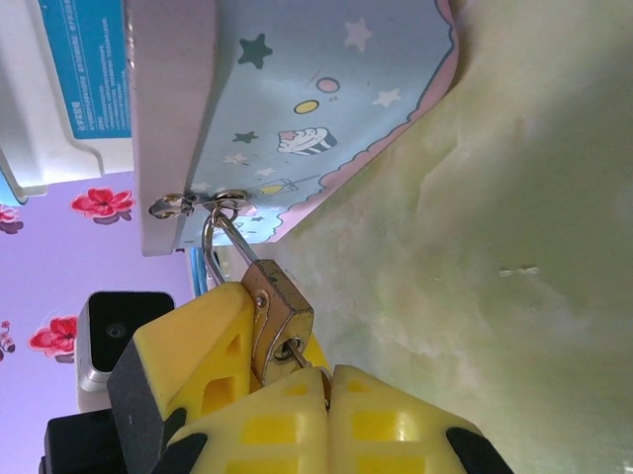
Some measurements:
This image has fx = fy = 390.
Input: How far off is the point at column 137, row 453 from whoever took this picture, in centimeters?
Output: 10.8 cm
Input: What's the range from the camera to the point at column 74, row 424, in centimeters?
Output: 14.0 cm
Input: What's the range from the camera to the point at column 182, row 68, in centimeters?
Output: 7.3 cm
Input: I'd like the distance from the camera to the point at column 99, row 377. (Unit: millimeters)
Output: 166 mm
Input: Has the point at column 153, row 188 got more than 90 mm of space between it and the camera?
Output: Yes
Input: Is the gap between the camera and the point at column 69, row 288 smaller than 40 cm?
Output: No
